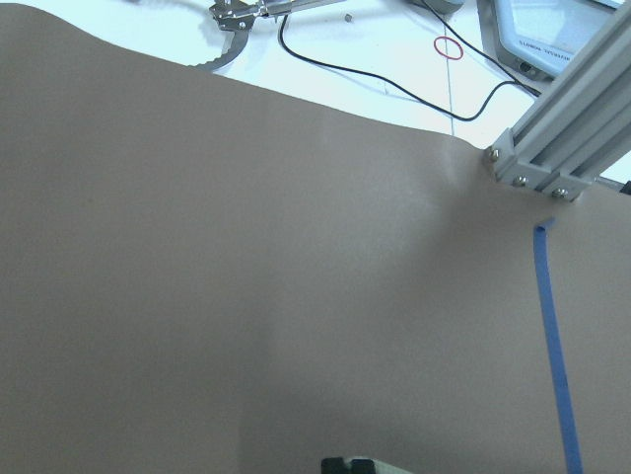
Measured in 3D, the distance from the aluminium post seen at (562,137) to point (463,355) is 15 cm.
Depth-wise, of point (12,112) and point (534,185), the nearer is point (12,112).
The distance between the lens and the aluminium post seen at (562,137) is 29 cm.
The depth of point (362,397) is 23 cm.
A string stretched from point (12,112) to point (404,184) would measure 24 cm.
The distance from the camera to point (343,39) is 53 cm.
